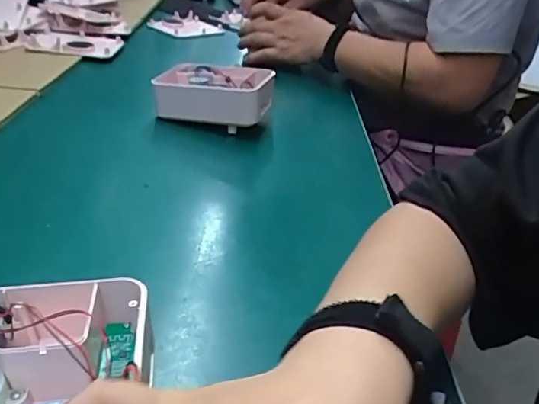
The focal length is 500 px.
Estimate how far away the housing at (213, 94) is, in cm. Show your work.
Opposite edges: (151, 86), (273, 94)
Real size ≈ 14.8 cm
Size in the image = √((273 - 151)² + (94 - 86)²) = 122 px
Depth = focal length · real size / size in the image = 500 · 14.8 / 122 = 60.7 cm
